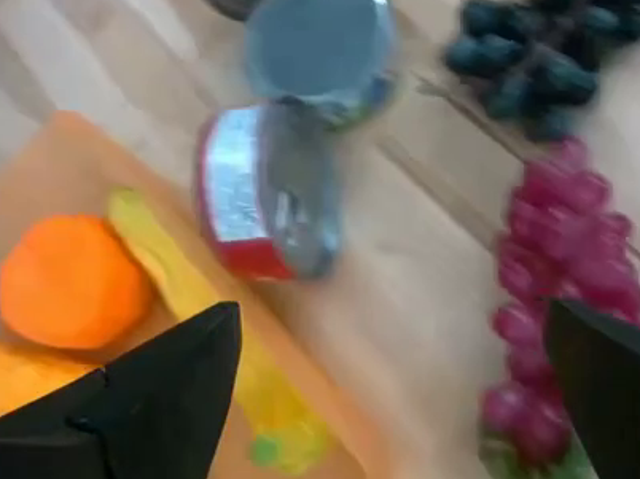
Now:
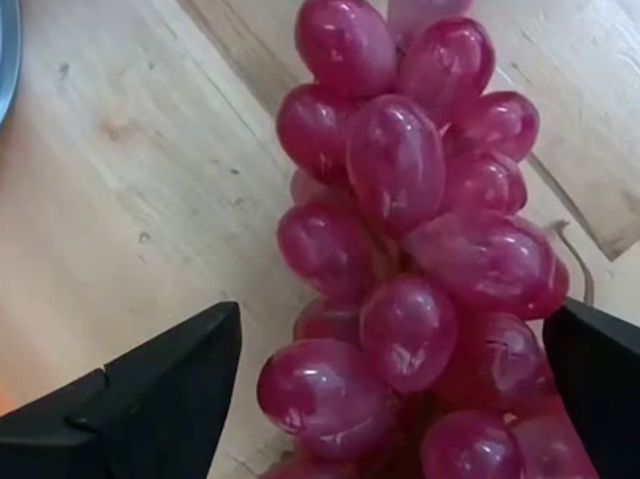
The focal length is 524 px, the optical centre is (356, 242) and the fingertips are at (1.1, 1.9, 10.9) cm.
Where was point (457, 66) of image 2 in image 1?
[588, 196]
